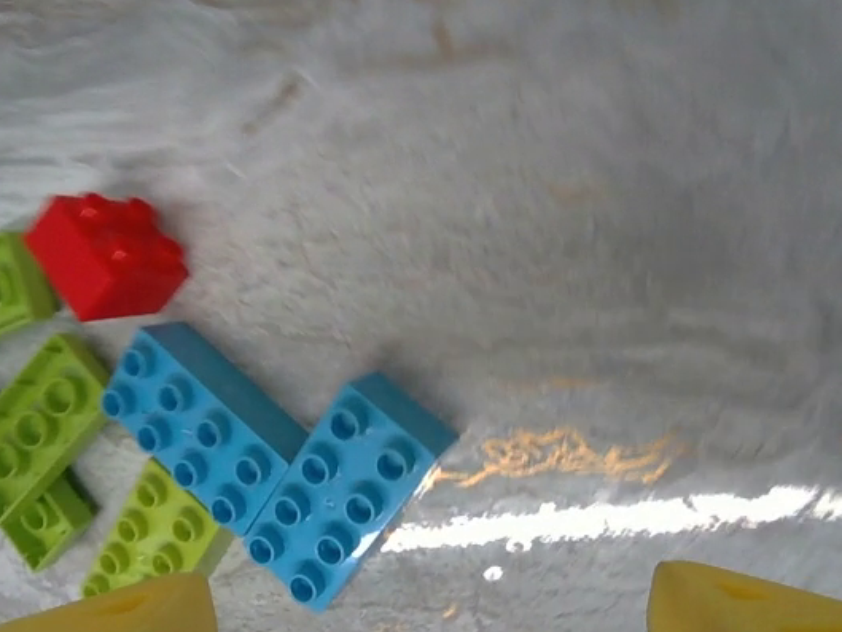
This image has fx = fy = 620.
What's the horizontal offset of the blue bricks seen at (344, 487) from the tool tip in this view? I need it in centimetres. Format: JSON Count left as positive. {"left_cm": 2.2}
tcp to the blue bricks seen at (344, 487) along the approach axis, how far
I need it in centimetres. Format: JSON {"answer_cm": 6.8}
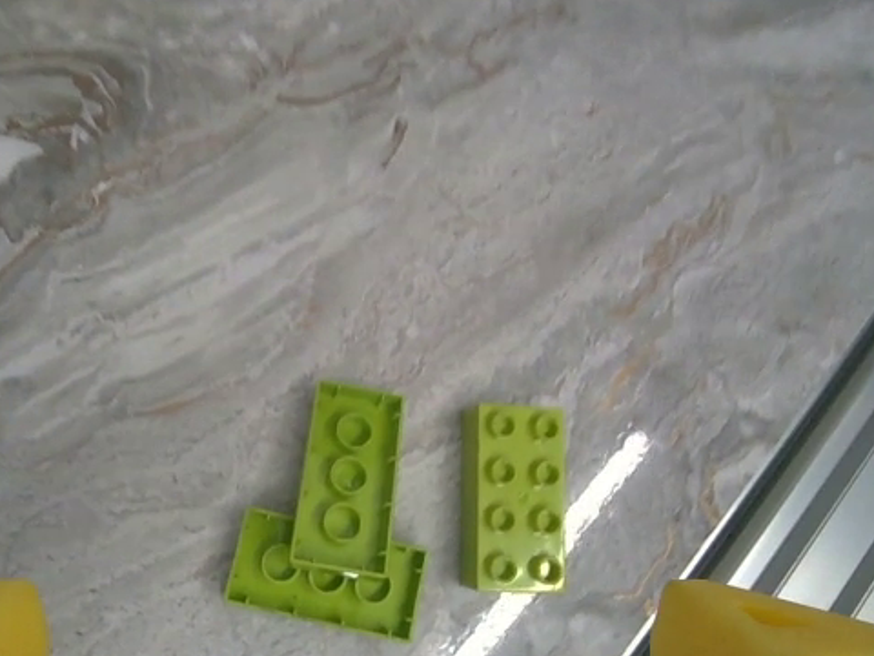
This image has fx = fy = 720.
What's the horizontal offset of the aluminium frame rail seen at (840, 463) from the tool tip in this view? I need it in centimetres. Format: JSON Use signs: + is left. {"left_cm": -20.4}
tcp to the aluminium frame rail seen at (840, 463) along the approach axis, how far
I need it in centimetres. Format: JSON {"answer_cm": 17.7}
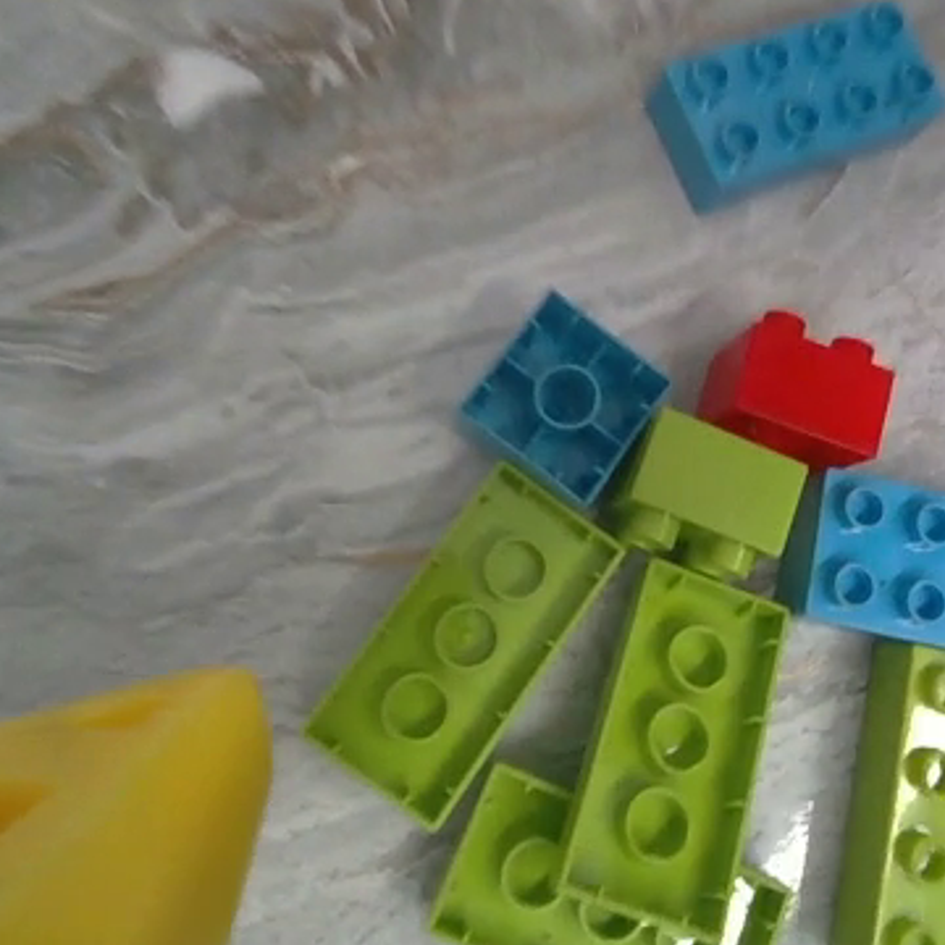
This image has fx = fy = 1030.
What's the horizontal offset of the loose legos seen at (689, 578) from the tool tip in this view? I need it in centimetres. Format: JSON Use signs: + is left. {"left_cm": -1.1}
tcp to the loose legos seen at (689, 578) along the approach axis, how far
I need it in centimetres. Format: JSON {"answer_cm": 10.1}
